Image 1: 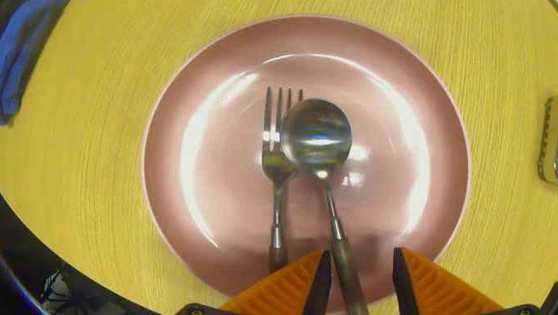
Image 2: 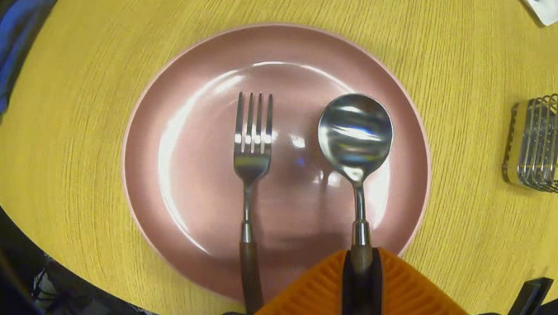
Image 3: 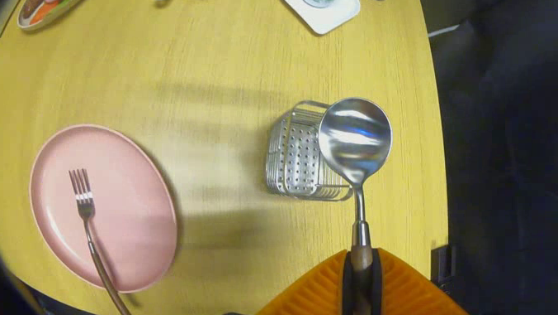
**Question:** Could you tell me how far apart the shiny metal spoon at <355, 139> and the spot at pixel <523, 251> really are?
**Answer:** 91cm.

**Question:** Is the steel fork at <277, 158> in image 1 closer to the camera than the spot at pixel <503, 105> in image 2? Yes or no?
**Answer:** Yes.

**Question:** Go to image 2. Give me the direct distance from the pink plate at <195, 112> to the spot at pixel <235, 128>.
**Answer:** 3cm.

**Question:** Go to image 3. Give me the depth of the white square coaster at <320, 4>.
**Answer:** 38cm.

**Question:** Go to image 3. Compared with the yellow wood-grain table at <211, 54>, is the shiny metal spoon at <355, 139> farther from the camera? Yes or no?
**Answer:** No.

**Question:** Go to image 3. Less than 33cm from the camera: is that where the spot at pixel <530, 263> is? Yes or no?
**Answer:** No.

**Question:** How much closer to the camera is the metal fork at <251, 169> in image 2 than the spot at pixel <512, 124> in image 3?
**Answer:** 35cm.

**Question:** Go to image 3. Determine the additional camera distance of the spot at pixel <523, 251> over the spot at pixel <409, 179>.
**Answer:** 14cm.

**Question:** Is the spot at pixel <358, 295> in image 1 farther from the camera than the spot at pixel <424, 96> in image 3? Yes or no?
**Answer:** No.

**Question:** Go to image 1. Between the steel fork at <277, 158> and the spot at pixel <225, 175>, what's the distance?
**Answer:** 4cm.

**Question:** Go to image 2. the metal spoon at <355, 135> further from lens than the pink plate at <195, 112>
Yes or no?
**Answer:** No.

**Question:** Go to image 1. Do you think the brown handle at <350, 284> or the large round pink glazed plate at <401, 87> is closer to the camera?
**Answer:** The brown handle.

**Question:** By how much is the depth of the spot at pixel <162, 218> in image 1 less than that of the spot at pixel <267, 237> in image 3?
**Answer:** 17cm.

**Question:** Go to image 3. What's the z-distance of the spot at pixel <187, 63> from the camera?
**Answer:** 33cm.

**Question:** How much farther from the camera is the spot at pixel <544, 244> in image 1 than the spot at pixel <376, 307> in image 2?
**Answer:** 9cm.

